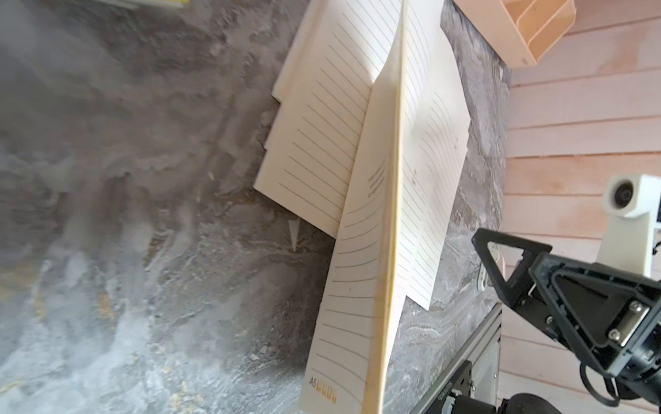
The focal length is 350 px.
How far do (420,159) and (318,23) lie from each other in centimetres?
16.7

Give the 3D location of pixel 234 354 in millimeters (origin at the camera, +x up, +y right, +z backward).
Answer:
(-75, -51, -191)

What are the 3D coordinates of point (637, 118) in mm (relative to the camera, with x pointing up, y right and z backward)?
(132, 489, -522)

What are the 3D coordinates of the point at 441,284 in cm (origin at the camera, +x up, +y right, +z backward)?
(-8.9, 13.6, -41.1)

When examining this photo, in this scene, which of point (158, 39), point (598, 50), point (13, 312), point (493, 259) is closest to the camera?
point (13, 312)

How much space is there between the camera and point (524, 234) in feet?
2.078

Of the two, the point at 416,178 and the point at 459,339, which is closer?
the point at 416,178

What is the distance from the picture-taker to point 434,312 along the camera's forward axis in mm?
401

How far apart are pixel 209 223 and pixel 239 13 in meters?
0.097

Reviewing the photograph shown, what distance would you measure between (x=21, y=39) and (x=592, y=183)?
69.6cm

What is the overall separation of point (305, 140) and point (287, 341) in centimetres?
11.8

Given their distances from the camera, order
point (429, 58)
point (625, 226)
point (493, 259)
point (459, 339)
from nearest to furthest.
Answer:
point (625, 226) < point (493, 259) < point (429, 58) < point (459, 339)

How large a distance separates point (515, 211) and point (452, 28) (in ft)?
1.259

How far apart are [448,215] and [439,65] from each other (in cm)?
15.1

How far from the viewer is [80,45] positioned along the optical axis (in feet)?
0.471

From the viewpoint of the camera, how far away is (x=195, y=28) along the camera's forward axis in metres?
0.176

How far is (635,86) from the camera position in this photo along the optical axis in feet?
1.714

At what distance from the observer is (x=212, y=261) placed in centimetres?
18.1

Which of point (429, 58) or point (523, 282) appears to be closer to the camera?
point (523, 282)

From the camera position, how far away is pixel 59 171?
138 millimetres

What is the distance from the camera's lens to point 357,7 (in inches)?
9.87

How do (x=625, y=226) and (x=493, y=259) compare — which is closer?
(x=625, y=226)

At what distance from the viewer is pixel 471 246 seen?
0.493 m
